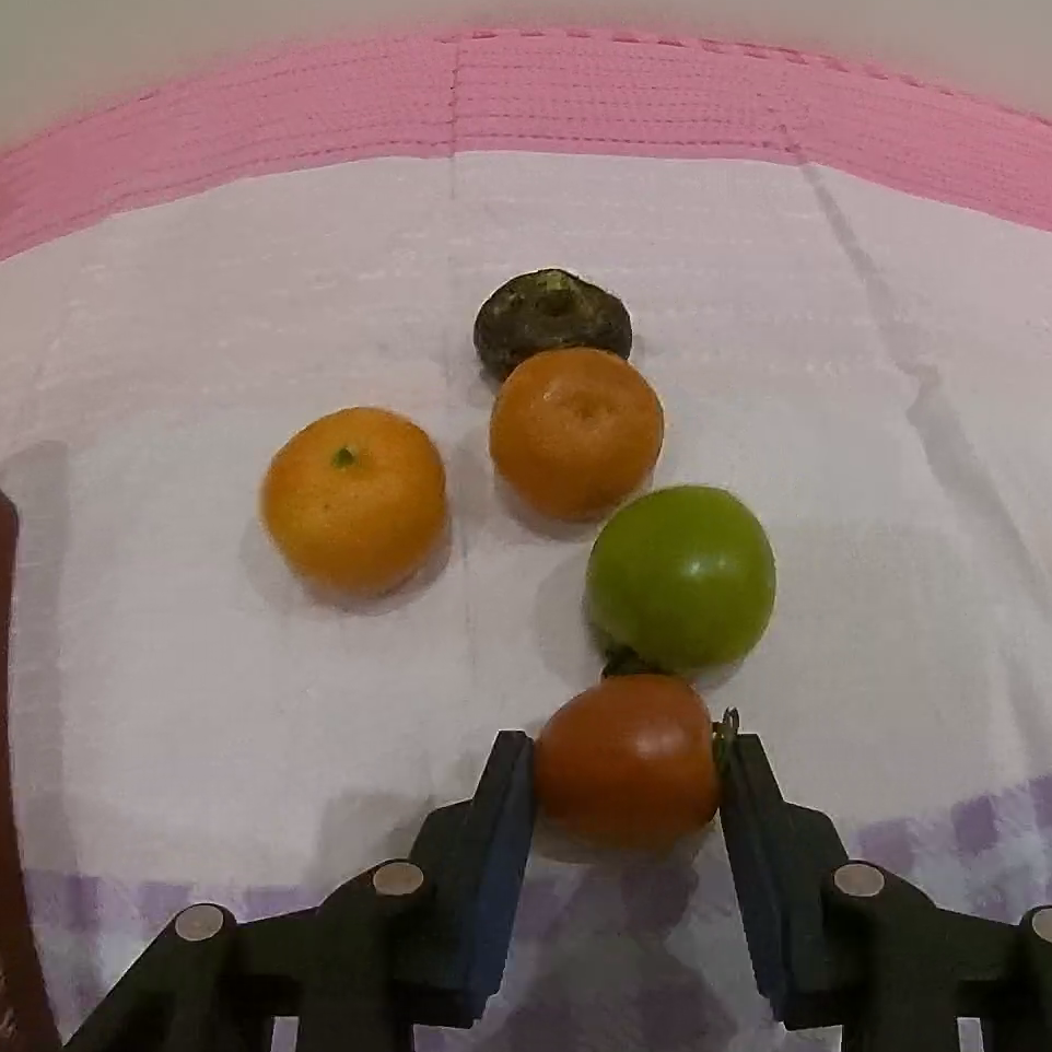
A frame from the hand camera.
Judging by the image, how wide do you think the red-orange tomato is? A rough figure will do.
Best guess: 3 cm.
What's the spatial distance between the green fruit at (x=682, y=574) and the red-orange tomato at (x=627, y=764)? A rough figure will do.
Close to 3 cm.
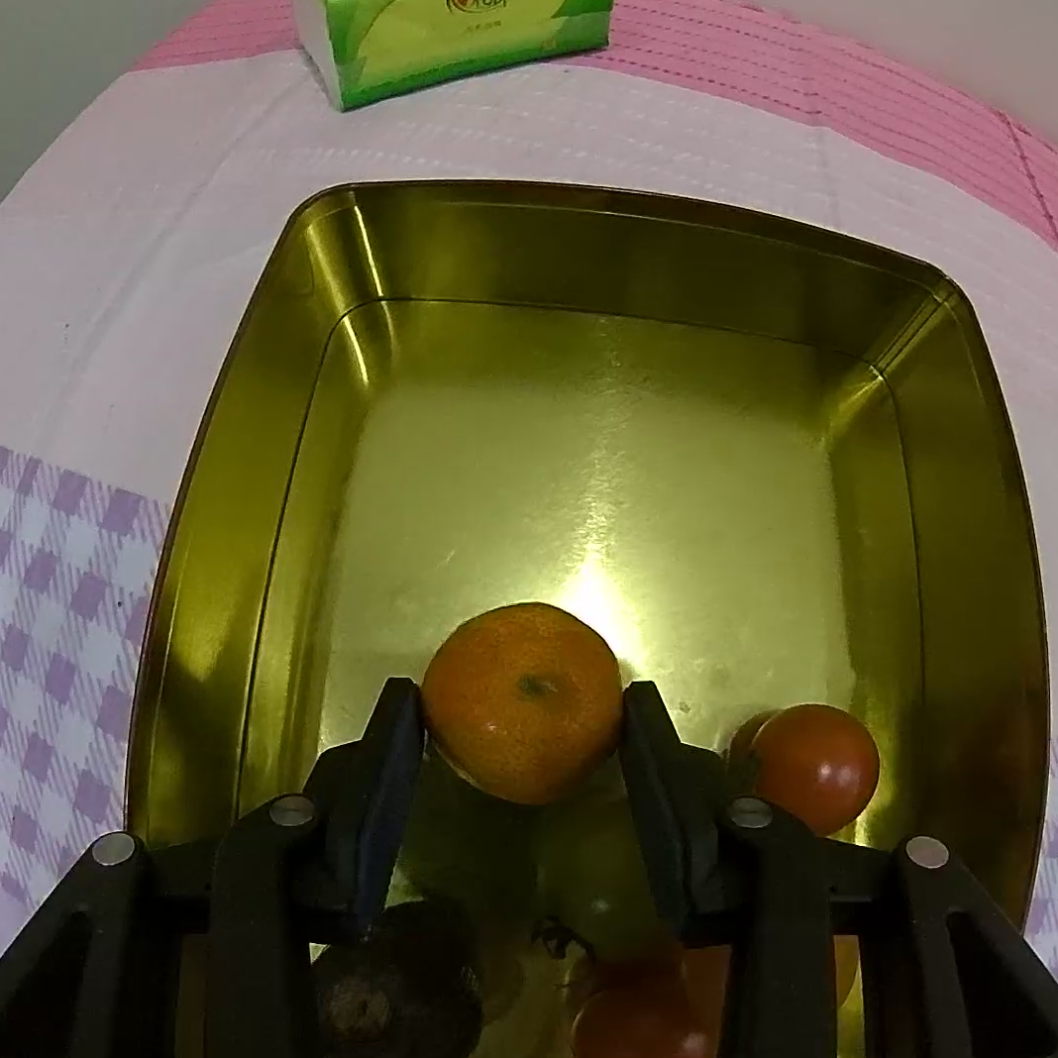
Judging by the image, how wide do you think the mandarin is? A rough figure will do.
Best guess: 4 cm.
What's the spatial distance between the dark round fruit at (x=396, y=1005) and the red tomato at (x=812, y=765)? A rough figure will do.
Close to 10 cm.
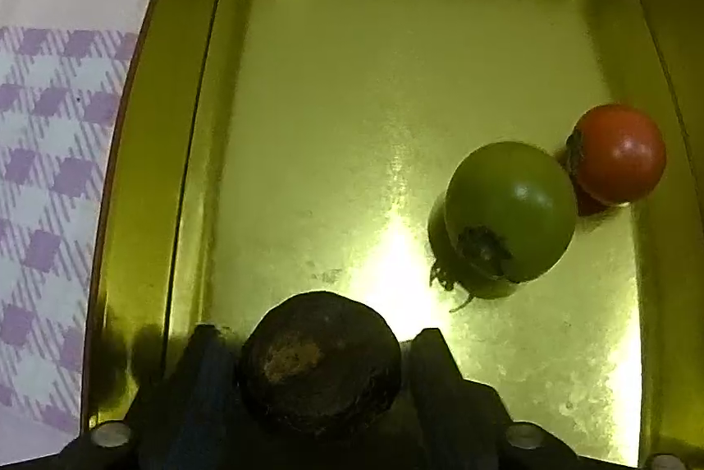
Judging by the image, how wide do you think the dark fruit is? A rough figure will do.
Best guess: 4 cm.
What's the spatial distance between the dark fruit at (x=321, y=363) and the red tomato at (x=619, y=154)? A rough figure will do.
Close to 10 cm.
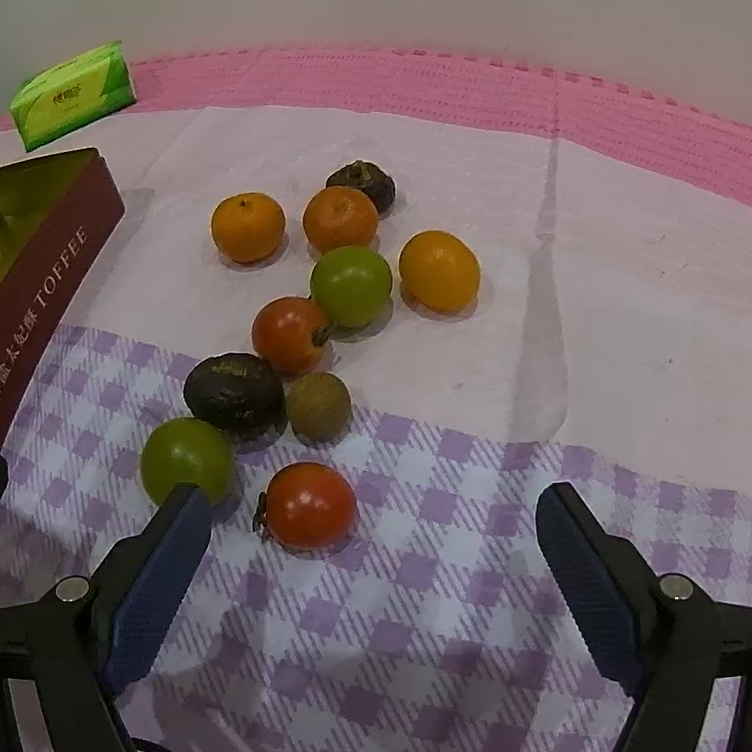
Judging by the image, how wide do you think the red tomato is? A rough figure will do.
Best guess: 3 cm.
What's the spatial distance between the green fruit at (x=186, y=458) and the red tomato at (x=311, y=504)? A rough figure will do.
Close to 5 cm.
